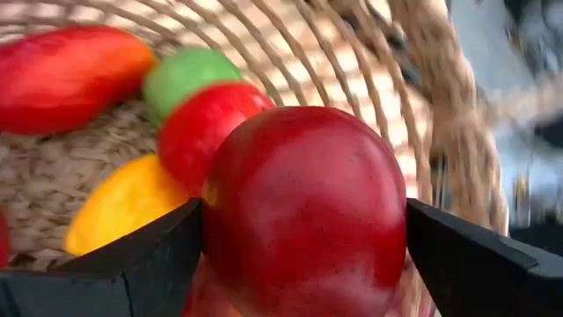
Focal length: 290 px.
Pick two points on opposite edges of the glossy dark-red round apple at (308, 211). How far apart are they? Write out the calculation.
True span ≈ 6.6 cm
Opposite edges: (204, 211), (405, 211)
Apparent span = 405 - 204 = 201 px
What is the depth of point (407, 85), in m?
0.193
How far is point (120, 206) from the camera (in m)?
0.171
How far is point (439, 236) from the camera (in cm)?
8.4
